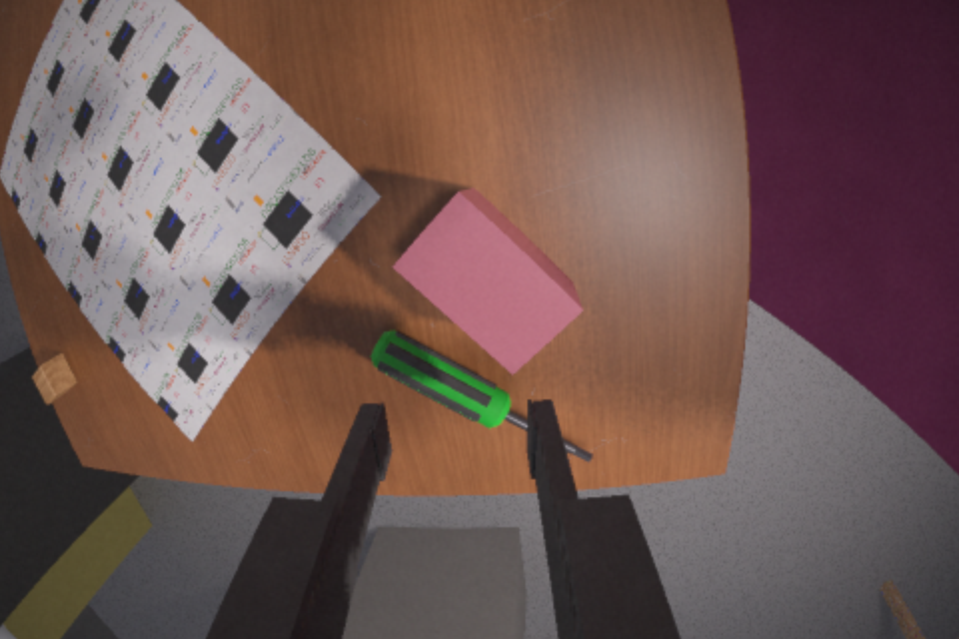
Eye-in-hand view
Operator: Gripper needs to face the block located at x=490, y=280. What's the shift across and up/down? Don't use digits.
Robot: Eleven millimetres right and forty-six millimetres up
Operator: Gripper needs to face the spot at x=610, y=32. What's the shift across and up/down? Don't use digits.
Robot: Sixty millimetres right and one hundred forty-three millimetres up
Operator: Gripper needs to face the sheet of paper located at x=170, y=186. What's the shift across and up/down? Don't use digits.
Robot: One hundred fifty-six millimetres left and eighty-eight millimetres up
Operator: Gripper needs to face the spot at x=892, y=240. What's the shift across and up/down? Don't use digits.
Robot: Three hundred fourteen millimetres right and sixty-nine millimetres up
Operator: Gripper needs to face the spot at x=174, y=124. What's the shift across and up/down? Don't use digits.
Robot: One hundred fifty millimetres left and one hundred twenty-one millimetres up
